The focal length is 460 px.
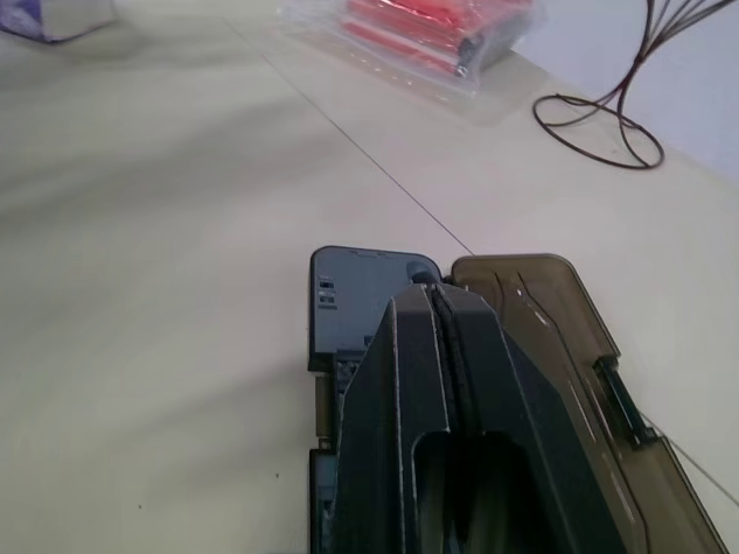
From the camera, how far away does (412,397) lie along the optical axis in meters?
0.061

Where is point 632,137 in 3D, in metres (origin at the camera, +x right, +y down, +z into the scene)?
(0.309, -0.165, 0.542)

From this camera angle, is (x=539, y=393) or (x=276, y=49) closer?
(x=539, y=393)

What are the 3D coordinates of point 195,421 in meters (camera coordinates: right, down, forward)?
(-0.079, 0.066, 0.209)

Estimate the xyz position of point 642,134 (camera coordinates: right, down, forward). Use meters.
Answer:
(0.321, -0.167, 0.541)

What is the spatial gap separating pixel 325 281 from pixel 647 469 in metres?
0.191

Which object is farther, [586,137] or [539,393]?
[586,137]

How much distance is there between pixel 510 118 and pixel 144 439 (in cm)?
50.3

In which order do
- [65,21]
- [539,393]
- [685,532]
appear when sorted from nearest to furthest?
[539,393], [685,532], [65,21]

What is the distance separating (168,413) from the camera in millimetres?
210

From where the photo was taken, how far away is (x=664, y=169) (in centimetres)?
52.8

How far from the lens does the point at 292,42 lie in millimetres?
561

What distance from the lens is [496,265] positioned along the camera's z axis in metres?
0.308

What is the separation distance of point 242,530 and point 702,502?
22.2 cm

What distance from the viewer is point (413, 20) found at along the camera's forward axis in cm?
52.2

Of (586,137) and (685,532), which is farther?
(586,137)

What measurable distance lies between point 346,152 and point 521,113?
0.264 metres

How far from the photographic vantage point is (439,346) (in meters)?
0.071

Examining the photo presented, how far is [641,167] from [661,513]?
41.7cm

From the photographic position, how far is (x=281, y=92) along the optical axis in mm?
472

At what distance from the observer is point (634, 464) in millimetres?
234

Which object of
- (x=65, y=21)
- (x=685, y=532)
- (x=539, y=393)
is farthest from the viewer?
(x=65, y=21)

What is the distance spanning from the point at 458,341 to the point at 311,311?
0.174 m
